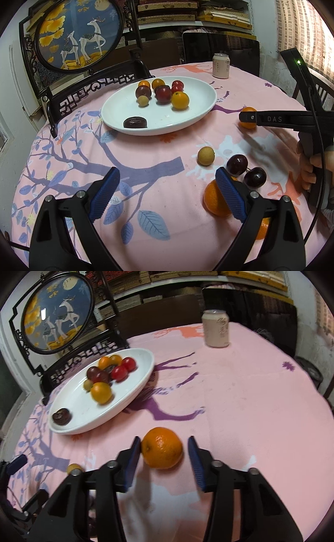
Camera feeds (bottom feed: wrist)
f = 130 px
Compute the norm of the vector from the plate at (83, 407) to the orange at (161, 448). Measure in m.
Best guess: 0.199 m.
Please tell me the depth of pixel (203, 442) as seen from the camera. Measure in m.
Somewhere near 0.130 m.
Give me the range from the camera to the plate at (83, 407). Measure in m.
I'd say 0.218 m.
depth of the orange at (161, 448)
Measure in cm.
About 10.5 cm.
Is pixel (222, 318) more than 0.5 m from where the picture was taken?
nope
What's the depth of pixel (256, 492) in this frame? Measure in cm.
The camera is 4.6 cm from pixel (256, 492).
